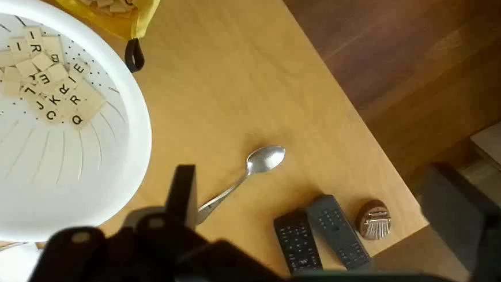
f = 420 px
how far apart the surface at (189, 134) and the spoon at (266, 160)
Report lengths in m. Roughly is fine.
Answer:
0.11 m
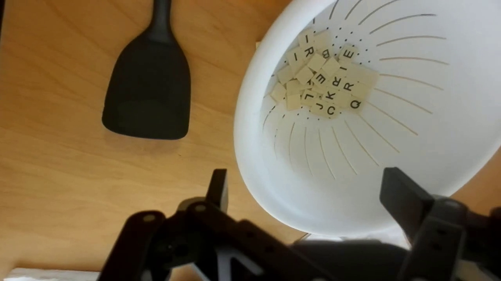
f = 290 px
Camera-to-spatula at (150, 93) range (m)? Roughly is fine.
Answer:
0.33 m
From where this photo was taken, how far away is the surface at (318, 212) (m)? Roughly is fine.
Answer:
0.31 m
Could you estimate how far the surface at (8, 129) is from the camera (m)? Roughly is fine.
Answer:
0.35 m
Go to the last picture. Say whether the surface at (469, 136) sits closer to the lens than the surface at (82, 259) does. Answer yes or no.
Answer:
Yes
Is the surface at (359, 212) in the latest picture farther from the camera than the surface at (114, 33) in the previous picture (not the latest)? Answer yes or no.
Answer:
No
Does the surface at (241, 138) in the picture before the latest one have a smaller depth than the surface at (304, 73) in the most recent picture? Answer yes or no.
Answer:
No
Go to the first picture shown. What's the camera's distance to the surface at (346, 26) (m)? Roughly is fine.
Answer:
1.52 m
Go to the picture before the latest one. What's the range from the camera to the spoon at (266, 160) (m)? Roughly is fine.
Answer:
0.61 m
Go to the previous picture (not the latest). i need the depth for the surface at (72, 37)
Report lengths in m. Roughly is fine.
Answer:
0.36 m
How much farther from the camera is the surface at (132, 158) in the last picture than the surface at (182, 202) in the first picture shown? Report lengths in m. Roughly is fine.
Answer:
0.27 m
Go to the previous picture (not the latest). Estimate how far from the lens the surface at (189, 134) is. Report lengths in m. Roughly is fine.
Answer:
0.59 m
